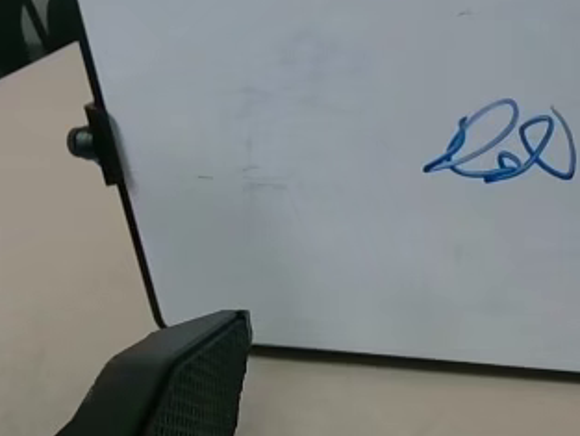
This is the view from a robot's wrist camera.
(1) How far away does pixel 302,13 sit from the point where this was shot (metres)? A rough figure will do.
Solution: Roughly 0.25 m.
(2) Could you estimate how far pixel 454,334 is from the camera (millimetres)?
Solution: 288 mm from the camera.
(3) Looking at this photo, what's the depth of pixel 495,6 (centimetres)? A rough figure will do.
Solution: Pixel 495,6 sits about 23 cm away.
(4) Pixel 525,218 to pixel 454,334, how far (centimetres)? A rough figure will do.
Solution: The distance is about 6 cm.
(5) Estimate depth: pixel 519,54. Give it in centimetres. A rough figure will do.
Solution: 23 cm.
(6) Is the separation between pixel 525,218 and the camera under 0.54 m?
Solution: yes
